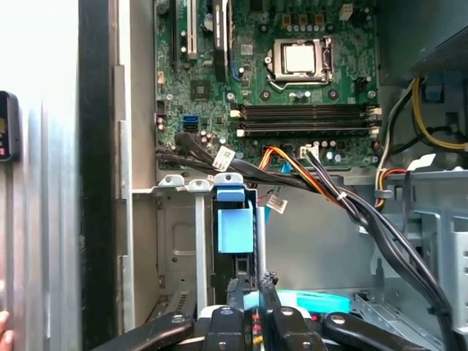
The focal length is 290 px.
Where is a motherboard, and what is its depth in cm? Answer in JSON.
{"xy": [256, 74], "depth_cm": 31.6}
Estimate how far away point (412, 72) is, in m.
0.29
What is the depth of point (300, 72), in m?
0.31
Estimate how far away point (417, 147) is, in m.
0.33
